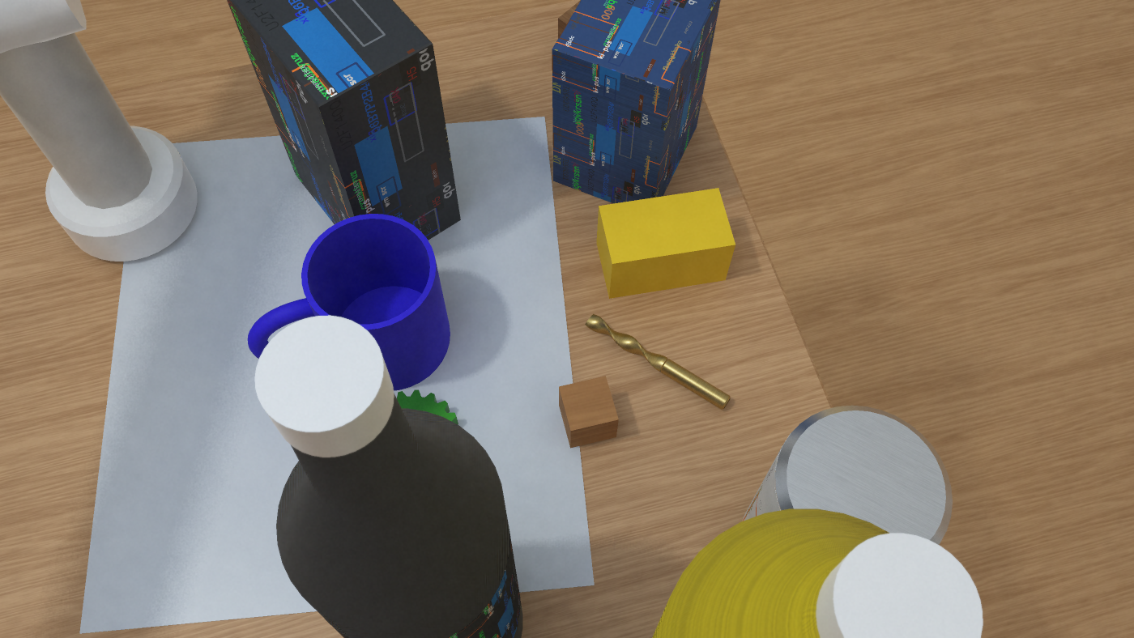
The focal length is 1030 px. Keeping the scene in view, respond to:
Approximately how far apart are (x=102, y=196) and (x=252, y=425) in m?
0.15

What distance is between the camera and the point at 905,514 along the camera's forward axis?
0.42 metres

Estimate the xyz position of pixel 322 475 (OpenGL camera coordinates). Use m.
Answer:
(-0.063, -0.040, -0.265)

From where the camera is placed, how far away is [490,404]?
562 mm

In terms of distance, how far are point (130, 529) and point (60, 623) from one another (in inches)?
2.11

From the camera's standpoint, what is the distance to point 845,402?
1.43 m

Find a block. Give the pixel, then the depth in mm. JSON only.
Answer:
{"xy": [664, 242], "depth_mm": 565}

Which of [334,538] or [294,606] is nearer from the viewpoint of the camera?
[334,538]

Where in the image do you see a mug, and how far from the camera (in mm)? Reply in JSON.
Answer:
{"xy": [373, 290], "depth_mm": 590}

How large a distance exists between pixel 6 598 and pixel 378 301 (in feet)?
0.79

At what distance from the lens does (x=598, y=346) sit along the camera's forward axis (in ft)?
1.90

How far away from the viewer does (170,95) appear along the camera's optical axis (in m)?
0.66

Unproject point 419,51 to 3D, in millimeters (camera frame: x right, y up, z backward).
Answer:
(-69, 124, -479)

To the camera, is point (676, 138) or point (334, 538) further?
point (676, 138)

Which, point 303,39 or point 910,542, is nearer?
point 910,542

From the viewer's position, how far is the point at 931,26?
174.2 cm

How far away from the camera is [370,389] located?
24.0 cm

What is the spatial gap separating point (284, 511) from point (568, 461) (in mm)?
237

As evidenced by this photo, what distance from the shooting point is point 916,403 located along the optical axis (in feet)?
4.68
